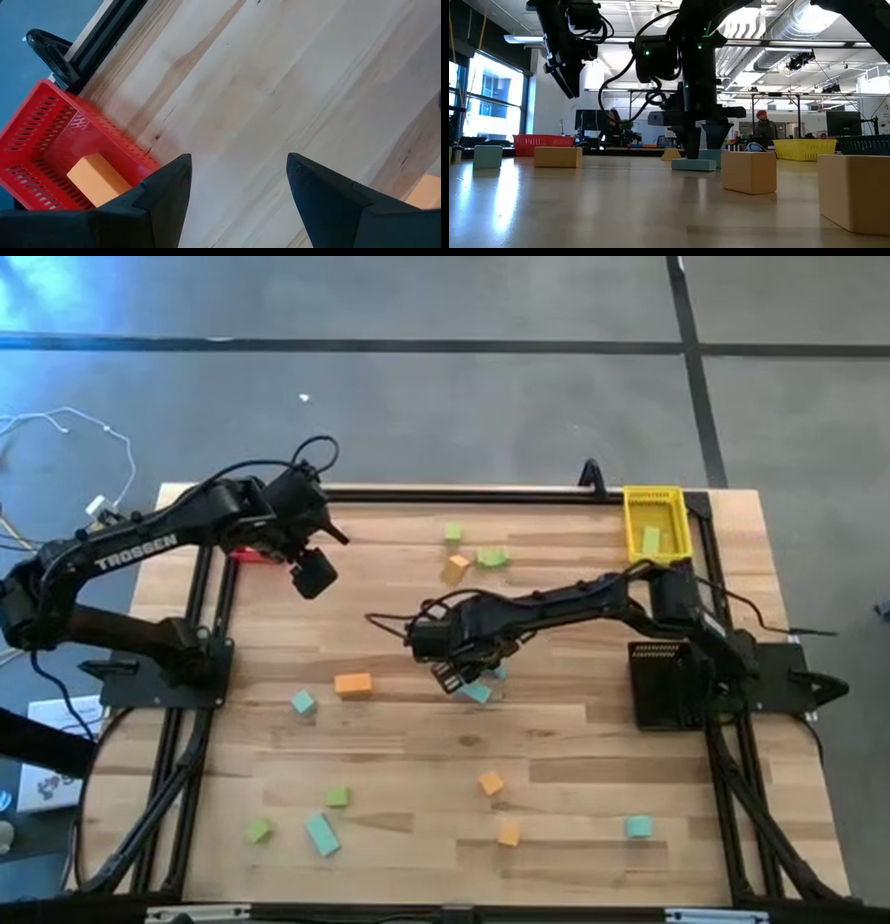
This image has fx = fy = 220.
Operator: you're the gripper. is the red tray located at (41, 138) less than 0.1 m from your fingertips? True or false?
Robot: False.
